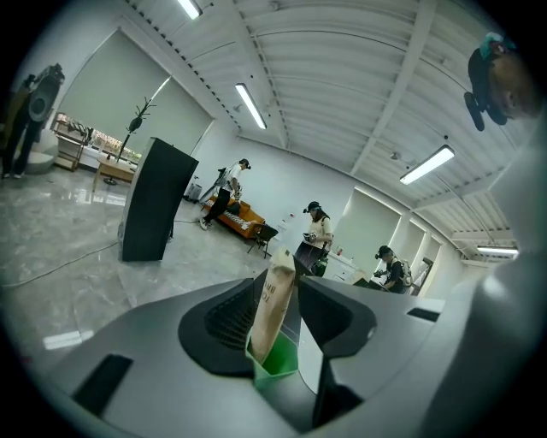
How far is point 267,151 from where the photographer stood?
3635mm

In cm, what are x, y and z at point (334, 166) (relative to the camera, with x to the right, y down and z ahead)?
(148.2, -124.3, 298.4)

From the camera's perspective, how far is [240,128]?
12.461 ft

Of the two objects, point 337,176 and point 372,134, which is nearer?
point 372,134

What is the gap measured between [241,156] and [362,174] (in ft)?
11.508

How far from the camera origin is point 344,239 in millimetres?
2994

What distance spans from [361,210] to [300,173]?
189.1 cm

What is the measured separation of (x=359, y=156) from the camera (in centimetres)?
215.6

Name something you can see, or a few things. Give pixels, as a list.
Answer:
- toothbrush (272, 304)
- green cup (279, 362)

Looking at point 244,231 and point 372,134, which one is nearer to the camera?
point 372,134

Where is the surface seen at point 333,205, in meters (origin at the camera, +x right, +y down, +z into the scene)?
(1.461, -0.247, 3.094)

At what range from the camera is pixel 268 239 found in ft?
8.661

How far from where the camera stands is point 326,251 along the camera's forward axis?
1.808 metres

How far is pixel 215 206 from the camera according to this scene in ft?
7.968

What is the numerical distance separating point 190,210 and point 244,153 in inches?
92.82

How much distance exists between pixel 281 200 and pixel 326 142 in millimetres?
1788

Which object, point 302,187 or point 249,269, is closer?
point 249,269

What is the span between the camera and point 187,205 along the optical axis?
2993mm
